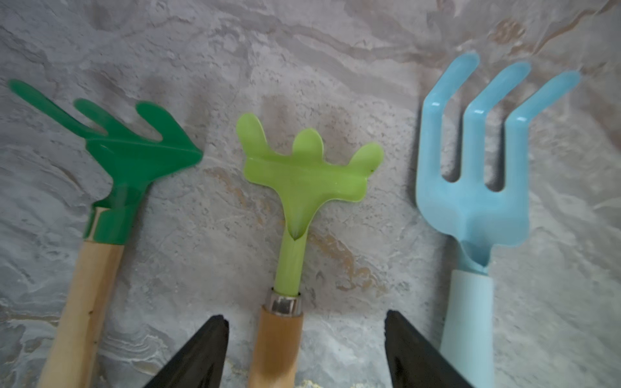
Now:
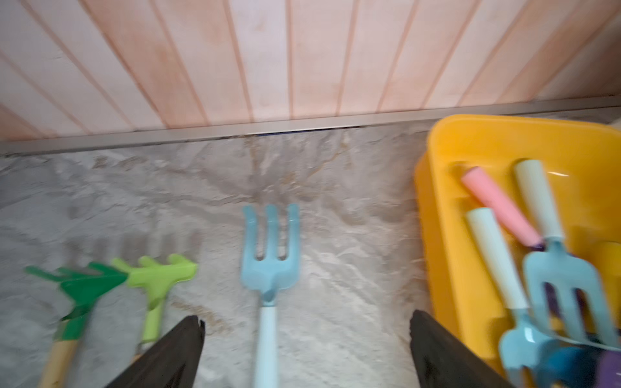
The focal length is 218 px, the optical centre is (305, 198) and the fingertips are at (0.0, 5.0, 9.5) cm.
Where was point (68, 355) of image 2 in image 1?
[110, 267]
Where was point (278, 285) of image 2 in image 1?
[487, 236]
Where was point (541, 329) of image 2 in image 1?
out of view
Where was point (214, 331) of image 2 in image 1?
[355, 285]
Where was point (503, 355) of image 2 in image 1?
out of view
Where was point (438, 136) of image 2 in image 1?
out of view
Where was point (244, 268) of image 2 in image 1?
[419, 191]
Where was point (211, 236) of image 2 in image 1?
[351, 115]
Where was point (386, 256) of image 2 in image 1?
out of view
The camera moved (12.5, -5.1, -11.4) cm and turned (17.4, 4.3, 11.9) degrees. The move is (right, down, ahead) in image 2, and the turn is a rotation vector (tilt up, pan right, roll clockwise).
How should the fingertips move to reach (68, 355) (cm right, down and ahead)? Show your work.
Same point in image 1: (110, 267)
Lens distortion: small, but non-square pixels can throw off triangulation
Estimated depth ≈ 20.1 cm
Right of the camera ≈ -22.0 cm
Down from the camera ≈ 13.6 cm
From the fingertips = (right, down, depth) - fingertips = (-22.0, 13.6, 20.1) - (0.0, 5.0, 9.5) = (-22.0, 8.6, 10.6) cm
Between the fingers? no
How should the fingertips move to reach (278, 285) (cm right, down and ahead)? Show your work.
Same point in image 1: (487, 236)
Lens distortion: small
With the camera's turn undone = (487, 236) rotated by (-17.4, -4.3, -11.9) degrees = (484, 266)
Disparity in x = 484 - 278 = 206 px
Pixels from centre = 484 - 305 = 179 px
Depth = (focal length × move right - pixels from centre × move ahead) / disparity = (218 × 12.5 - 179 × (-11.4)) / 206 = (2725 - (-2040.6)) / 206 = 4765.6 / 206 = 23.1 cm
Right of the camera ≈ -2.8 cm
Down from the camera ≈ 8.6 cm
From the fingertips = (right, down, depth) - fingertips = (-2.8, 8.6, 23.1) - (0.0, 5.0, 9.5) = (-2.8, 3.6, 13.6) cm
Between the fingers? no
